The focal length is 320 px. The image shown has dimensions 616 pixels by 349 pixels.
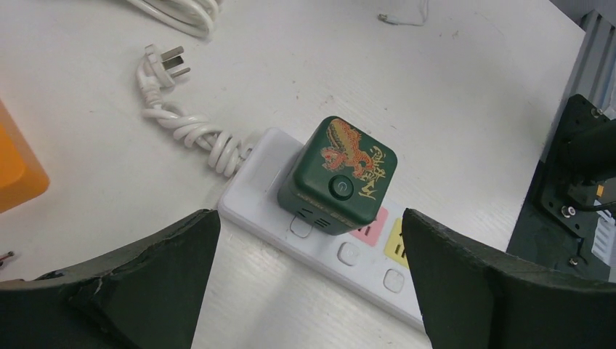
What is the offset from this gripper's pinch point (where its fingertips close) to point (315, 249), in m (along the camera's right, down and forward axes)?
(0.005, 0.036, 0.090)

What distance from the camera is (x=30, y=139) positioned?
240 mm

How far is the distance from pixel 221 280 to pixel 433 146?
257 millimetres

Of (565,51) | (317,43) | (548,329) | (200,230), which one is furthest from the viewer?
(565,51)

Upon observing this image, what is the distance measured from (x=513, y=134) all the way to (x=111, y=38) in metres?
0.446

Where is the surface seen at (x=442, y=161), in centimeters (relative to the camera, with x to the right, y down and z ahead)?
(14.4, -1.6, 34.9)

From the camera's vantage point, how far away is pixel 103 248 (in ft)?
0.758

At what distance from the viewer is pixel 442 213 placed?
12.74 inches

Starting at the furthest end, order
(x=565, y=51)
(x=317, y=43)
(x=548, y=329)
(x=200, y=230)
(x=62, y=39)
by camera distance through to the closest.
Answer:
(x=565, y=51)
(x=317, y=43)
(x=62, y=39)
(x=200, y=230)
(x=548, y=329)

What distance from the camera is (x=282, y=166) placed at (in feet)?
0.827

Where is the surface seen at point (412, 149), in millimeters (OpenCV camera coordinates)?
(110, -28, 343)

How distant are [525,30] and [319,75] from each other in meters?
0.360

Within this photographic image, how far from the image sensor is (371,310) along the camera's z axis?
10.57 inches

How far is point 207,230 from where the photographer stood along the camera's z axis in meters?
0.137

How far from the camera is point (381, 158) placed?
0.204m

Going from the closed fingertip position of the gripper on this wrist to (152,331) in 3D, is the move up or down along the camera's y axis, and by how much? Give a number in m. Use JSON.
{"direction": "down", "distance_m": 0.027}

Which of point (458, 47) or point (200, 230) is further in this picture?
point (458, 47)

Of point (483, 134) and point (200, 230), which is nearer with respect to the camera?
point (200, 230)

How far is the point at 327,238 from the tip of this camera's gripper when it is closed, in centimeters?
10.1

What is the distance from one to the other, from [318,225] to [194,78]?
175 millimetres

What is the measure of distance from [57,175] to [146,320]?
21.3 centimetres

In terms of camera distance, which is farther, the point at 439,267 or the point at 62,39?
the point at 62,39

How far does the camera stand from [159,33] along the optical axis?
28.7 cm

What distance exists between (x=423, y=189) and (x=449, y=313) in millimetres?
245

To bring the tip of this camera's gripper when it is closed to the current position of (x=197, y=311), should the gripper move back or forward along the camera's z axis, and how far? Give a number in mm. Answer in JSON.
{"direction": "back", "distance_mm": 22}

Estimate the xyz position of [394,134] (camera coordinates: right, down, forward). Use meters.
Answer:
(0.090, -0.045, 0.343)

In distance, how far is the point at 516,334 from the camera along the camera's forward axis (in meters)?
0.065
